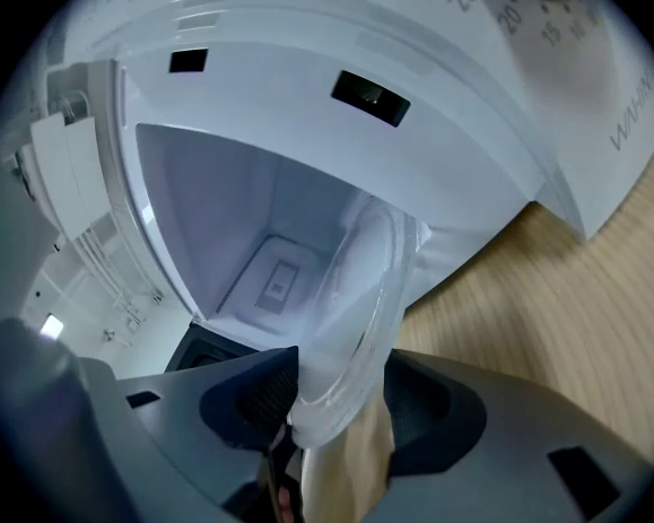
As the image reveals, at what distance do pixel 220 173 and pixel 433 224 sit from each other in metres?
0.210

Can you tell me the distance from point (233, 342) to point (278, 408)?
0.777ft

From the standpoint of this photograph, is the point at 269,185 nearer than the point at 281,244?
Yes

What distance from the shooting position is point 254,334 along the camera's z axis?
0.262 m

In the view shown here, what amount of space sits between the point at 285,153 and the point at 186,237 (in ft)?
0.513

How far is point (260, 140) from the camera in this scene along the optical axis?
55 millimetres

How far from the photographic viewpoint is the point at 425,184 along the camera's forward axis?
0.055 metres

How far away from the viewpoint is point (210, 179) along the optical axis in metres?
0.152

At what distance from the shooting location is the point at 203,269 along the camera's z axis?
0.650 ft

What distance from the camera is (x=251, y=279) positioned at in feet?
1.110

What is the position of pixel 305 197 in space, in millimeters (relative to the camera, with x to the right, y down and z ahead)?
(-46, -135, 348)

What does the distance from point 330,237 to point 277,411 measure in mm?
369

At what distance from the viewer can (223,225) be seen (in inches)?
8.50

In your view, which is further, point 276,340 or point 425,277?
point 276,340

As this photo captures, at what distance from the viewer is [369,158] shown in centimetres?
5.4

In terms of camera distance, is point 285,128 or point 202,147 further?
point 202,147

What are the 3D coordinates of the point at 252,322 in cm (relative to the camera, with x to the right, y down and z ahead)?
(-13.3, 10.7, 28.2)
